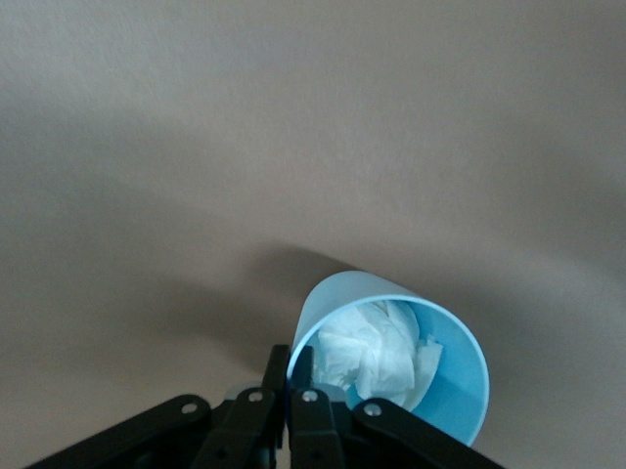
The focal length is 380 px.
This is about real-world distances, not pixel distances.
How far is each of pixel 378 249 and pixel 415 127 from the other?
0.067 meters

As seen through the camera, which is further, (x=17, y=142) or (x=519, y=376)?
(x=519, y=376)

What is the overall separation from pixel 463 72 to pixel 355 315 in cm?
13.4

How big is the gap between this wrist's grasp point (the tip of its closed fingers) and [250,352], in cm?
5.2

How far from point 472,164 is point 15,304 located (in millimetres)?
248

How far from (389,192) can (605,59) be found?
134 millimetres

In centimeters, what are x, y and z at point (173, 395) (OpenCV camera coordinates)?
(-7.9, 8.7, 20.9)

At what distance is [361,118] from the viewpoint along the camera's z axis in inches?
7.53

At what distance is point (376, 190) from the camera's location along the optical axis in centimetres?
19.9

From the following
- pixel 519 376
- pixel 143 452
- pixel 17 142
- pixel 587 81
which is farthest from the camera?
pixel 519 376

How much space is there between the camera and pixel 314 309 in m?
0.165

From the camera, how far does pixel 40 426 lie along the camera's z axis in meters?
0.205

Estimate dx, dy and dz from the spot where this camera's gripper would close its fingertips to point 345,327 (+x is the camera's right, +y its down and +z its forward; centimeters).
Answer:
(2.4, -2.1, 1.1)

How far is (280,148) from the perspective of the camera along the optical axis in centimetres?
19.0

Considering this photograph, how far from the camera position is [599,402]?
0.244m

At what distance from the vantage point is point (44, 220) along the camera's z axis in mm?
184

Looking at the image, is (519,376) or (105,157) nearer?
(105,157)

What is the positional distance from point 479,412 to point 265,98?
167 millimetres

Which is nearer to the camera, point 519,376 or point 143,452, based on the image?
point 143,452

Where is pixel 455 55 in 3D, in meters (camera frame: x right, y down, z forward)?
(0.070, -0.093, 0.190)

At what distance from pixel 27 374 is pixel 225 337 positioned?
0.343ft

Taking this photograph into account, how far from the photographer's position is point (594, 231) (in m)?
0.219

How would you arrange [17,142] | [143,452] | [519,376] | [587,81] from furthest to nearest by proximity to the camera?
[519,376] > [587,81] > [17,142] > [143,452]

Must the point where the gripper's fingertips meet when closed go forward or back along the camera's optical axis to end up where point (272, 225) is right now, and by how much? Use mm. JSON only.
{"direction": "forward", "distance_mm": 33}

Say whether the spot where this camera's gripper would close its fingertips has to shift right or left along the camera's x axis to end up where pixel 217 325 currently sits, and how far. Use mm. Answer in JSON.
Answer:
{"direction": "left", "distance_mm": 43}

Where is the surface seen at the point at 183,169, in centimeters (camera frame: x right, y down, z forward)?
(-6.5, -3.4, 18.6)

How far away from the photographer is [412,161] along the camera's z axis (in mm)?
198
